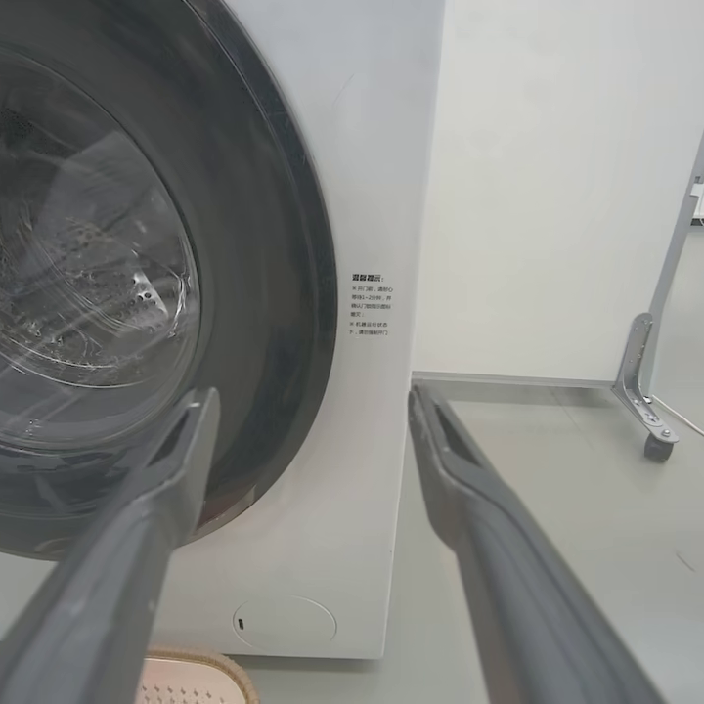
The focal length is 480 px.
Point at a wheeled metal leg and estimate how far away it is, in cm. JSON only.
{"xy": [662, 438], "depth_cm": 91.0}
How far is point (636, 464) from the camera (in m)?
0.93
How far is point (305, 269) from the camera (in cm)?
32.2
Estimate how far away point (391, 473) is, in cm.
43.4
